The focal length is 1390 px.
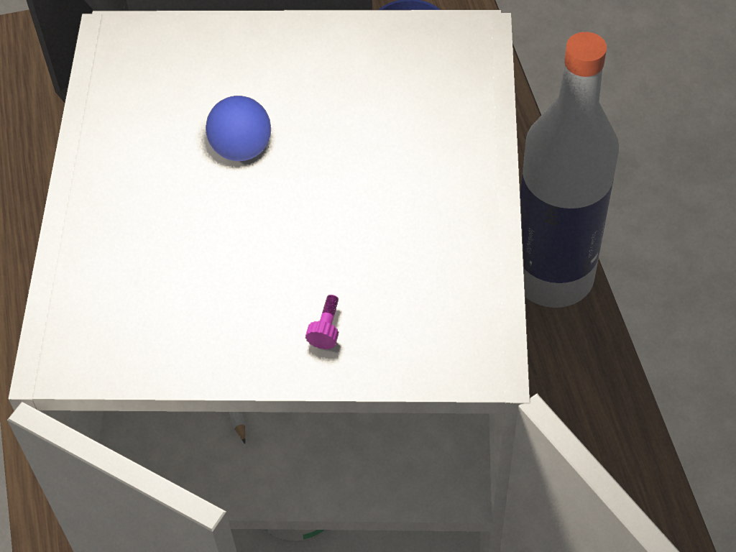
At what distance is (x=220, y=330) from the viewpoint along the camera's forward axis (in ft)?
2.787

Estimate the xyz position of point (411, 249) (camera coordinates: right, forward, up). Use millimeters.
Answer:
(27, 880, 17)

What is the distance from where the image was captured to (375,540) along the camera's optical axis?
113.4cm

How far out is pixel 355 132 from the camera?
0.935m

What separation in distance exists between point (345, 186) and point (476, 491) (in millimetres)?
235

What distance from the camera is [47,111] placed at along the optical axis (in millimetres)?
1422

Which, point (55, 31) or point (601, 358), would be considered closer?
point (601, 358)

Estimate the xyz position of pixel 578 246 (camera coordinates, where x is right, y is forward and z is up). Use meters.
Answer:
(0.180, 1.196, 0.025)

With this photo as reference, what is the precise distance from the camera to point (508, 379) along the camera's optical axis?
82.4 cm

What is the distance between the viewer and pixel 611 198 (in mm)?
2456

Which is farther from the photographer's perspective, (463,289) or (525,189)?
(525,189)

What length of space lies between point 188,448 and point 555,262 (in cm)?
38.8

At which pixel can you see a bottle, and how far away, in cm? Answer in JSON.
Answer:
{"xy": [568, 182], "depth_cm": 112.0}

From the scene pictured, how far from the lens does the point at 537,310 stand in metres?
1.271

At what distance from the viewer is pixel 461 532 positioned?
3.727 feet

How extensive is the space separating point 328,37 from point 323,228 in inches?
6.61

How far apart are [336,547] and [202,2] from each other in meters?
0.448

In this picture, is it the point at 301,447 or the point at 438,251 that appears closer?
the point at 438,251
